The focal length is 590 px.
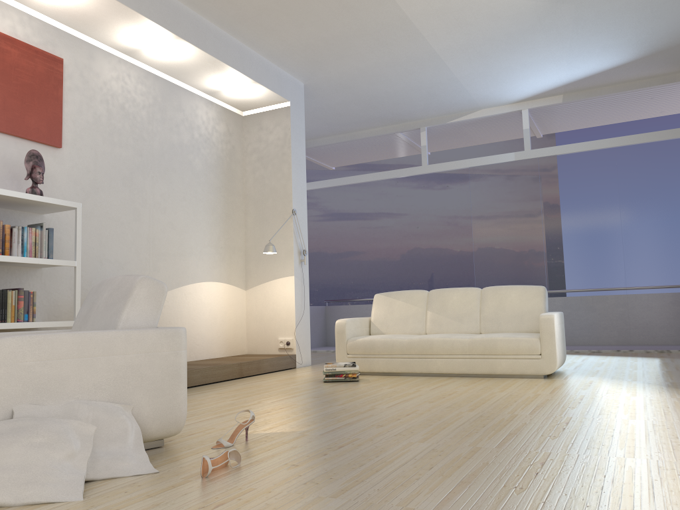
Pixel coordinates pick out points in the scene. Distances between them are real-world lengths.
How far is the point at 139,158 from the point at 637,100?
6.81 metres

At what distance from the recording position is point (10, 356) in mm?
2348

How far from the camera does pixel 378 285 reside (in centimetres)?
1389

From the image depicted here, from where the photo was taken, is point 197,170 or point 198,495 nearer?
point 198,495

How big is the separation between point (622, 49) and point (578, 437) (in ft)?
18.5

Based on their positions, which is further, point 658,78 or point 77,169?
point 658,78

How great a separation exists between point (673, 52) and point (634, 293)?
3.00m

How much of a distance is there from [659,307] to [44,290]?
23.3 ft

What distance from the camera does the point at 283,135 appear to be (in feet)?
23.8

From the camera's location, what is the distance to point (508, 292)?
5964 millimetres

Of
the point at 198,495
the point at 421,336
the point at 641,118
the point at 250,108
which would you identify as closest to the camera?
the point at 198,495

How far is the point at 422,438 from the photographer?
2881 millimetres

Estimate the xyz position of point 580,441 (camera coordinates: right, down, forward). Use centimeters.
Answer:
(111, 86, 271)

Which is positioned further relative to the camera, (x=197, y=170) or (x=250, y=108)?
(x=250, y=108)

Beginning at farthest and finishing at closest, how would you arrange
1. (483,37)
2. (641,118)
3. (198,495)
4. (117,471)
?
(641,118) → (483,37) → (117,471) → (198,495)

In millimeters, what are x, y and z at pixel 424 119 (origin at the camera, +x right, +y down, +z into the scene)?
(1301, -2104, 9124)

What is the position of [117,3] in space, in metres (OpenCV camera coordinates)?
(-1.85, -2.08, 4.88)

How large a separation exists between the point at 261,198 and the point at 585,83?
457 cm

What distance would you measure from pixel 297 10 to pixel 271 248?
243cm

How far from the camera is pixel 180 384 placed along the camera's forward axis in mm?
2855

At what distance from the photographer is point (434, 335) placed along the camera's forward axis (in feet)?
18.7

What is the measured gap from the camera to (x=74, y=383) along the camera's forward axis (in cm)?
250

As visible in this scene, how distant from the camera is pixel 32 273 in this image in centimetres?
476
